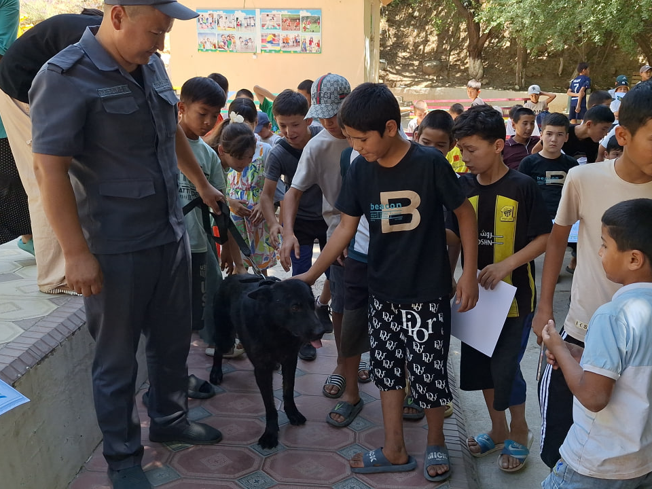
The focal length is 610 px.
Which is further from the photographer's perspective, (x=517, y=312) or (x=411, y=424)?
(x=411, y=424)

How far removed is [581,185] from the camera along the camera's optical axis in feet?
7.88

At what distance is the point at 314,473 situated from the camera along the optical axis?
3023 millimetres

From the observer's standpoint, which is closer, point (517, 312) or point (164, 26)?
point (164, 26)

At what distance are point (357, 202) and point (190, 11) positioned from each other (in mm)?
1077

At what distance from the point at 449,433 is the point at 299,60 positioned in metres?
10.1

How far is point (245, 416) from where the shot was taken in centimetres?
357

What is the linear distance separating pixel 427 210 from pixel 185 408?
5.28ft

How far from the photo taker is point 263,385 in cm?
325

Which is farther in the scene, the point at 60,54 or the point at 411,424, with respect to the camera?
the point at 411,424

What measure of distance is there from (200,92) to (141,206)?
41.7 inches

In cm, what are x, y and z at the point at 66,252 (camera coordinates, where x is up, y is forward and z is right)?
(-3, 240, -100)

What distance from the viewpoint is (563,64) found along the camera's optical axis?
2446cm

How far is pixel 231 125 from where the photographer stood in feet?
13.8

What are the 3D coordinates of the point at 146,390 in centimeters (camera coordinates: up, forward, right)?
(-92, 388, -112)

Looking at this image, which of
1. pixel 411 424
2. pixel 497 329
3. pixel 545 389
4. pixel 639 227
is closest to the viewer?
pixel 639 227

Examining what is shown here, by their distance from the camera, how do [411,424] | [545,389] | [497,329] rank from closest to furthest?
[545,389], [497,329], [411,424]

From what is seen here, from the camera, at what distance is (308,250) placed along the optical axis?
14.0 feet

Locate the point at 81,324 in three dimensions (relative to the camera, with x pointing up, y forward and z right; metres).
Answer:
(-0.42, 3.28, -1.29)

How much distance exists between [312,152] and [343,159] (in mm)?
365

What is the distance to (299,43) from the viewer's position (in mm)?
12133

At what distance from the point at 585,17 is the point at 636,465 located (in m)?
19.6

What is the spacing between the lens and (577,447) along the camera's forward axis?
195 centimetres
